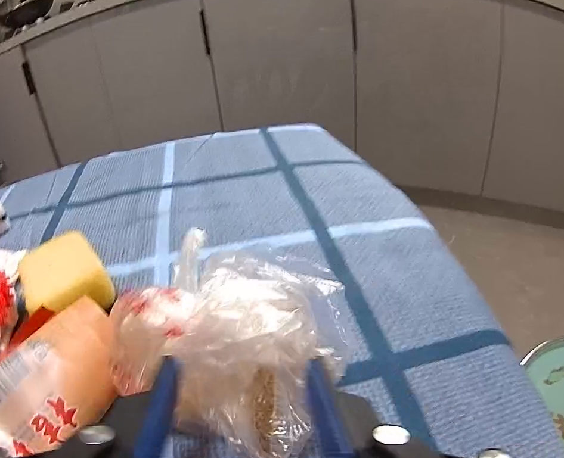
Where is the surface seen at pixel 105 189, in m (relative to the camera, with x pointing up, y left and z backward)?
(0.041, 0.164, -0.318)

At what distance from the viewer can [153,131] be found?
122.3 centimetres

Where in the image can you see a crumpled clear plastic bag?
[238, 318]

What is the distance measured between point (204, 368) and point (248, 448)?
3.5 cm

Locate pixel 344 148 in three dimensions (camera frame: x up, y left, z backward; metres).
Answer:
(0.082, -0.064, -0.366)

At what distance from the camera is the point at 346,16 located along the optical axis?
87.9 centimetres

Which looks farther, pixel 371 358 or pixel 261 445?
pixel 371 358

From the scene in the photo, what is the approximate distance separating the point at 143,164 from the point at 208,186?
0.326ft

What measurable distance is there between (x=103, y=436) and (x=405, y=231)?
218 millimetres

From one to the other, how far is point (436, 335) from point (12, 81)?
1.721 metres

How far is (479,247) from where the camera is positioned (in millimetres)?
995

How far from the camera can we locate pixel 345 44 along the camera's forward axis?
0.927m

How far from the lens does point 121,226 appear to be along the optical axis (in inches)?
10.42

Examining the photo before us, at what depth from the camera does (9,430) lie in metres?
0.104

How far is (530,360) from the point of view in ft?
0.818

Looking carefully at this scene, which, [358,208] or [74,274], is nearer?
[74,274]

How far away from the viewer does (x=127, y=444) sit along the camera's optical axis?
0.215 feet

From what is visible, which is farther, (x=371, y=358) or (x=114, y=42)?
(x=114, y=42)
